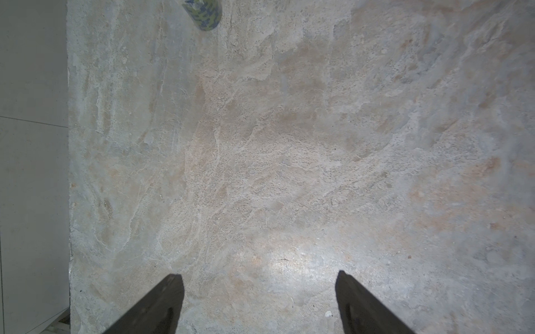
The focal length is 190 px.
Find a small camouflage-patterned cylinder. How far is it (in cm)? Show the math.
Position in the image: (210, 16)
Endpoints: (189, 15), (221, 15)
Apparent size = 221 - 189 = 32 px
Physical size ≈ 3.7 cm
Distance = focal length · physical size / apparent size = 190 · 3.7 / 32 = 22.0 cm
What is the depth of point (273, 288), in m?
0.243
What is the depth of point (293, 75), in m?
0.222
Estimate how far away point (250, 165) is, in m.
0.238
